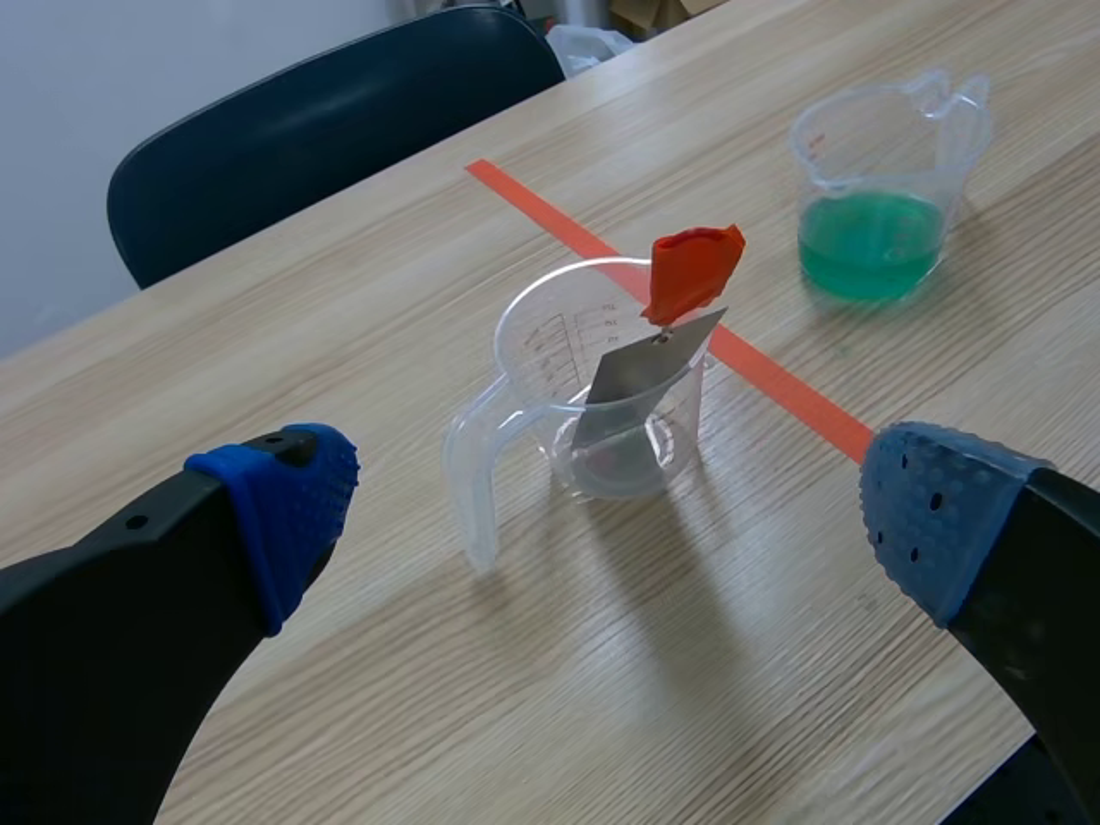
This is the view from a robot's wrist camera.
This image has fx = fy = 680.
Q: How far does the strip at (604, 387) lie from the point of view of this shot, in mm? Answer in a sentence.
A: The camera is separated from the strip at (604, 387) by 255 millimetres.
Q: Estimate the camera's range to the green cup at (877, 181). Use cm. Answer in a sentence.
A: Relative to the camera, the green cup at (877, 181) sits at a depth of 32.5 centimetres.
